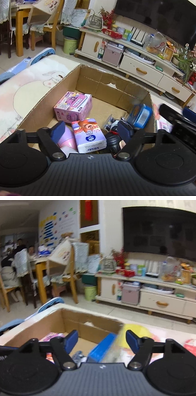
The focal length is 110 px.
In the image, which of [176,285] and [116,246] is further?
[116,246]

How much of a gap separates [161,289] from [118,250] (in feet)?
2.58

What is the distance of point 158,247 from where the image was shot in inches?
44.52

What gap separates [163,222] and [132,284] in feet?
3.01

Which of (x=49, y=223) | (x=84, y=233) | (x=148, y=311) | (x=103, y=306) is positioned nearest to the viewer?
(x=148, y=311)

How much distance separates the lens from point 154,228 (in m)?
1.06

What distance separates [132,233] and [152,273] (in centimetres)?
58.1

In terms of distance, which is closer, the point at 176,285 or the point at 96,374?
the point at 96,374

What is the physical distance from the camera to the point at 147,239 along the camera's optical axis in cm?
117.3

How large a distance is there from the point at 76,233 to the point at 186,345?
2026mm

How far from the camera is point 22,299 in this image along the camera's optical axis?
1.70 m

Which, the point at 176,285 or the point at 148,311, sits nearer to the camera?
the point at 176,285

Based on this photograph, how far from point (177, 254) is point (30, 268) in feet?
6.20

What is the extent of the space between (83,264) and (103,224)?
681 millimetres

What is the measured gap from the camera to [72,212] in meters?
1.57

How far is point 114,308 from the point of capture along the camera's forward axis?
139.3cm

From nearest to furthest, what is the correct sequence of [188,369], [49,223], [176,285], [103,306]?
1. [188,369]
2. [176,285]
3. [103,306]
4. [49,223]

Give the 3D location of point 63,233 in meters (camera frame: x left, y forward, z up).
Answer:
(0.604, 1.643, 1.110)

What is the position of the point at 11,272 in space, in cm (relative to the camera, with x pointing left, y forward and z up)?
(131.0, 129.1, 40.5)

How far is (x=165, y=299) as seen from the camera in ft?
3.39

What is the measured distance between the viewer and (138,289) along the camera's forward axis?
1.18 metres

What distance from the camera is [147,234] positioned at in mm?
1140

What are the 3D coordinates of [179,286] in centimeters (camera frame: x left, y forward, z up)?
(-84.0, 93.3, 13.2)
